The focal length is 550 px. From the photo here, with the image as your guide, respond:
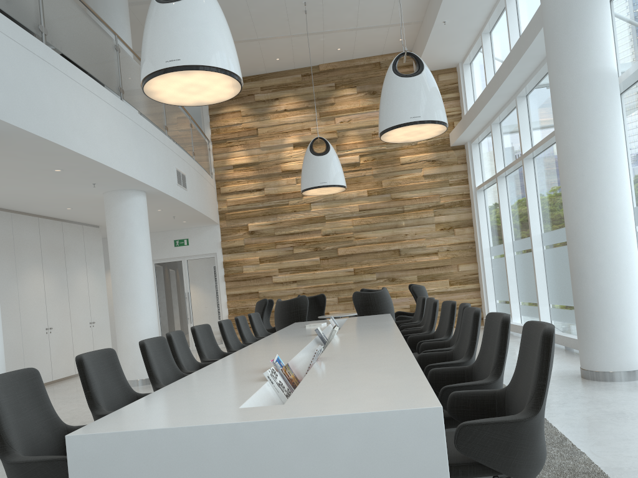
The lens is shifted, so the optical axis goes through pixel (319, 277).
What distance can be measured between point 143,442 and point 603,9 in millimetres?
6036

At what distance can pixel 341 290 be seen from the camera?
44.0ft

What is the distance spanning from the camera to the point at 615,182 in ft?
18.3

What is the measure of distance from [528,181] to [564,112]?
3.92 metres

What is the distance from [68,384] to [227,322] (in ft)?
15.2

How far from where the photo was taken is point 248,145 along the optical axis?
1376 centimetres

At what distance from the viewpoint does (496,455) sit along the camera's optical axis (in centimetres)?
227

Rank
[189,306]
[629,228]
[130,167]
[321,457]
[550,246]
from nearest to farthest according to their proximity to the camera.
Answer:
[321,457], [629,228], [130,167], [550,246], [189,306]

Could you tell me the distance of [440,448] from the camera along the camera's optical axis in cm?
208

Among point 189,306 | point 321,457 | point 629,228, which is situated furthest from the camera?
point 189,306

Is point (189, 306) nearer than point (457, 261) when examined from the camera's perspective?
No

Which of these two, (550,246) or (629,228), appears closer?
(629,228)

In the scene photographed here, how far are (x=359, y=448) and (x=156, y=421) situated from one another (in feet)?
2.85

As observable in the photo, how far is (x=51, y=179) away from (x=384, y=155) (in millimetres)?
7909

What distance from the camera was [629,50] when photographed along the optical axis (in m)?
6.05

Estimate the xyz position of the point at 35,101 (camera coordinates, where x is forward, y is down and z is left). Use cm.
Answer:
(573, -182, 294)

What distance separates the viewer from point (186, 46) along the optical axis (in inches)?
175

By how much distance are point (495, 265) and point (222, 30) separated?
928 cm

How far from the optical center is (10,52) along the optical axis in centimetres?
540

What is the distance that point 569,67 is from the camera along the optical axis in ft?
18.7

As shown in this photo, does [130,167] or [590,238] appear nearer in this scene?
[590,238]

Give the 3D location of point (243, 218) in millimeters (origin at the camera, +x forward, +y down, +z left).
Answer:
(13766, -1458, 1871)

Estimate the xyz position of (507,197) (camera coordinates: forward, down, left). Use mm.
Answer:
(11143, -1608, -3801)
